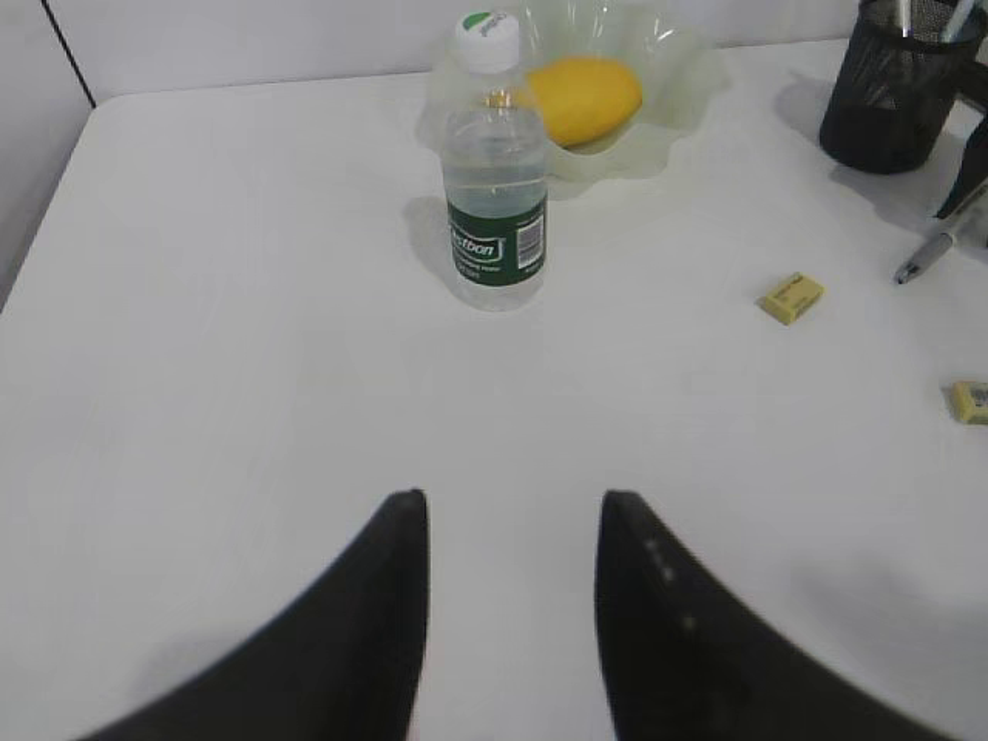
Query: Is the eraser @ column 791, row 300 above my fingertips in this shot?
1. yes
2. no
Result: 1.
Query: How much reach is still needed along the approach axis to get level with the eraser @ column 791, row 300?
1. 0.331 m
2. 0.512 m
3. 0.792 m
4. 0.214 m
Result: 1.
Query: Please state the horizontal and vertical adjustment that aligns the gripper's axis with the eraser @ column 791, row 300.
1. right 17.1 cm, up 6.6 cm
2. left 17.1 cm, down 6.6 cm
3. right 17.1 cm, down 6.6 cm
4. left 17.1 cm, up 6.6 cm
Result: 3.
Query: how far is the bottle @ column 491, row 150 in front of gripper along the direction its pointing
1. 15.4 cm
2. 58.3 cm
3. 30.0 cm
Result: 3.
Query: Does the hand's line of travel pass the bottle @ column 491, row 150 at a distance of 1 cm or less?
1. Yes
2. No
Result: 2.
